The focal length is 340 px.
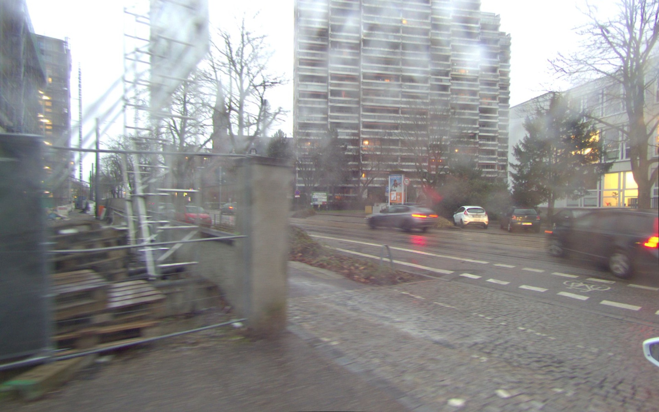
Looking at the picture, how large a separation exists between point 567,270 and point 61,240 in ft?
33.4

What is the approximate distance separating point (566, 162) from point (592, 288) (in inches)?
757

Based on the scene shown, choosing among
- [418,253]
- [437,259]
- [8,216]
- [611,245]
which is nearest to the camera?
[8,216]

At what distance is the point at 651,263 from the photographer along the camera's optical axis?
270 inches

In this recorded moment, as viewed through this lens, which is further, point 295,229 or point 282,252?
point 295,229

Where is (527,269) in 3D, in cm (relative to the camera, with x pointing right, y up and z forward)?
(489, -147, 845)

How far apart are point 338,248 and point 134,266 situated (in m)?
7.15

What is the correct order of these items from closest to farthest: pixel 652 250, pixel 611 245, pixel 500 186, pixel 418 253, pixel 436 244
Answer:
pixel 652 250
pixel 611 245
pixel 418 253
pixel 436 244
pixel 500 186

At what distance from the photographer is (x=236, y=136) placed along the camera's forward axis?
15.5 m

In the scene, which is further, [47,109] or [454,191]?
[47,109]

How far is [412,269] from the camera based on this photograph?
892 centimetres

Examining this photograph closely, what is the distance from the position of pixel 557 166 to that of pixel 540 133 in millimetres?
2373

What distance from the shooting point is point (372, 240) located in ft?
45.4

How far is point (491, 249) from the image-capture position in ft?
39.0

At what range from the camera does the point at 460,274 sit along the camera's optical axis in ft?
26.7

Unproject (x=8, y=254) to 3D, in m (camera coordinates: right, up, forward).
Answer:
(-2.60, -0.36, 2.72)

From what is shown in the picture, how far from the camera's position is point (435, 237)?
1525 centimetres

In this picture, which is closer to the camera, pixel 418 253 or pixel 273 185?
pixel 418 253

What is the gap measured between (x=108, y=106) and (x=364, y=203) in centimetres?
4840

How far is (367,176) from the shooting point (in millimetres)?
59851

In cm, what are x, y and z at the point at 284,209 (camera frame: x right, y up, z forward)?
(-704, -20, 5038)

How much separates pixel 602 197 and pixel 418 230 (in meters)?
21.6

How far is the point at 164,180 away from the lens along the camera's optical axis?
6336 millimetres
